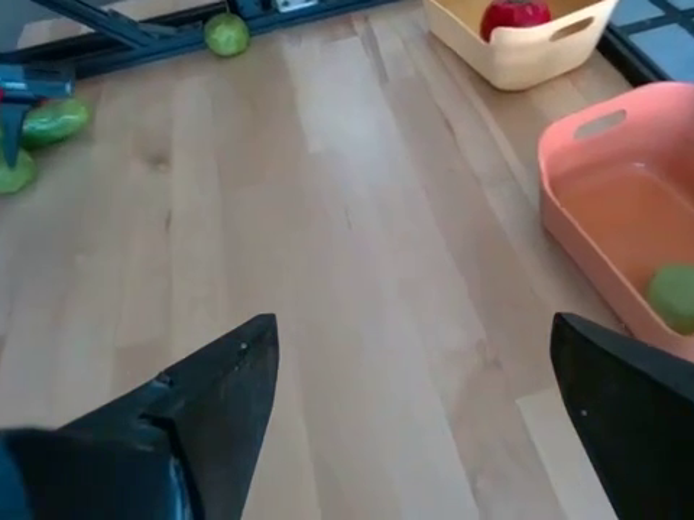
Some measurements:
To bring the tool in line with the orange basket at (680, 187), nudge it right.
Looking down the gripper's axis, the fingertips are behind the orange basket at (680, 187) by 282 millimeters.
